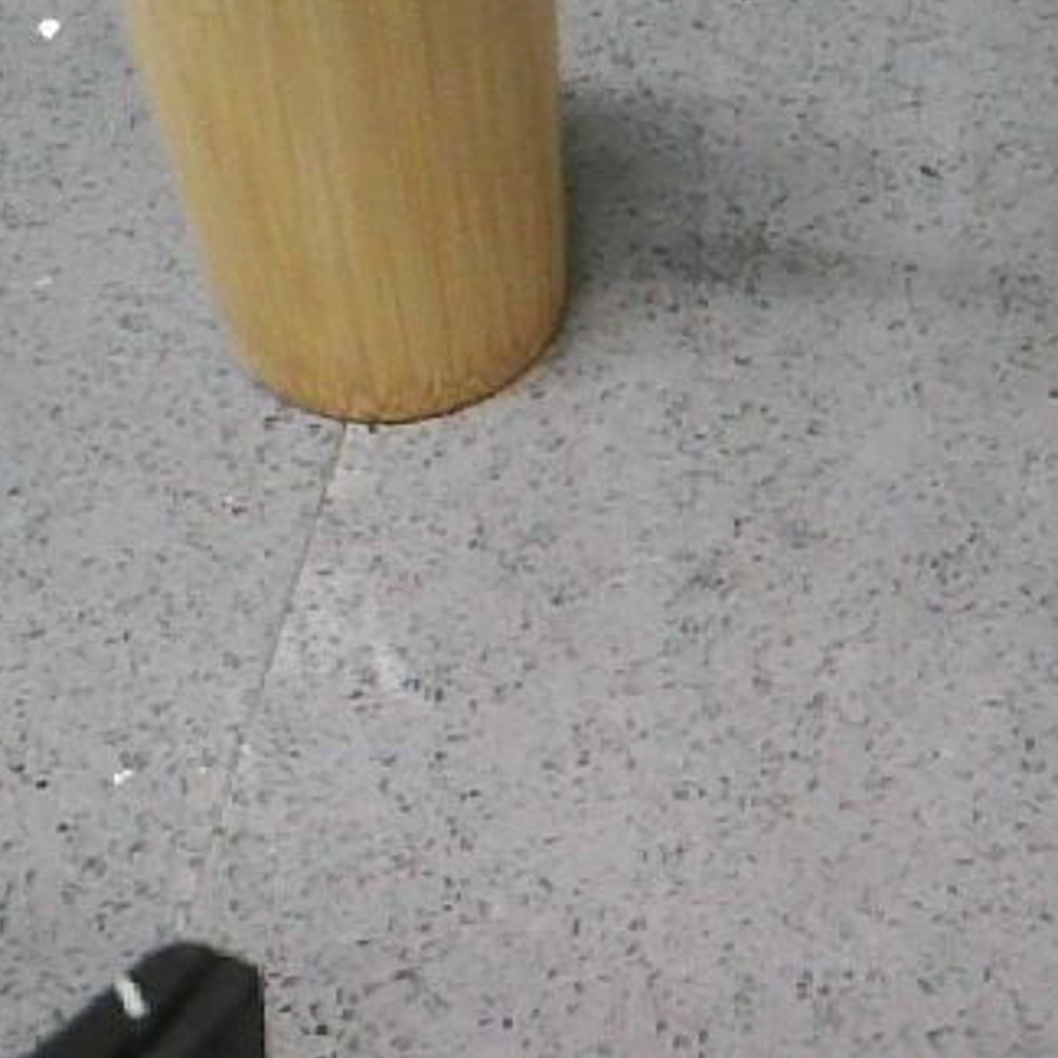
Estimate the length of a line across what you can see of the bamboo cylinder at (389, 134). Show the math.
Real size ≈ 7.4 cm
Edges: (165, 143), (556, 129)
Size in pixels = sqrt((556 - 165)^2 + (143 - 129)^2) = 391 px
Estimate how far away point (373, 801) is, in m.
0.302
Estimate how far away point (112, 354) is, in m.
0.363
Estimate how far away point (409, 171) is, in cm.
29.7
